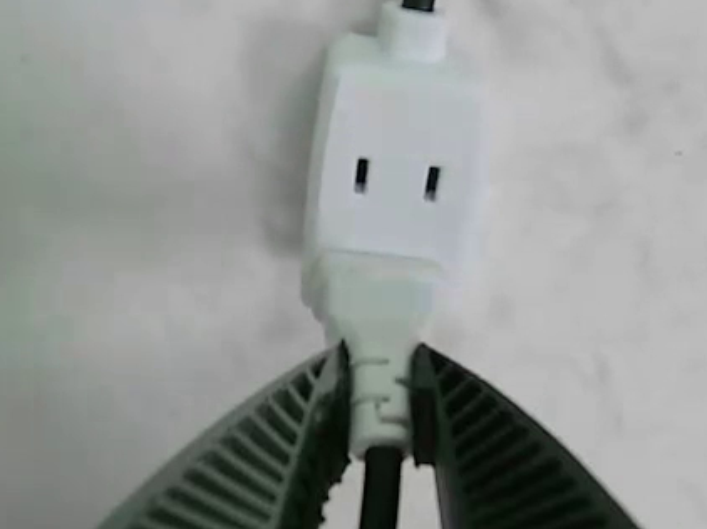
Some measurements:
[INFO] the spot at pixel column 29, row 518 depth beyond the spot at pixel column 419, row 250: 57 mm
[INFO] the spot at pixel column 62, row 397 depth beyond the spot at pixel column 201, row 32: 43 mm
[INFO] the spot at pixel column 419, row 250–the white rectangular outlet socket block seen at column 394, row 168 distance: 16 mm
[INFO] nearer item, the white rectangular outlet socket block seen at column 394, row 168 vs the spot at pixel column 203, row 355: the white rectangular outlet socket block seen at column 394, row 168
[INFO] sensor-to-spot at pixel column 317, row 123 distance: 124 mm
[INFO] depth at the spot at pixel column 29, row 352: 159 mm
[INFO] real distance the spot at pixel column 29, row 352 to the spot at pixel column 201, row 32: 78 mm
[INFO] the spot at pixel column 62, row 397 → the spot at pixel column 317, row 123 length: 86 mm
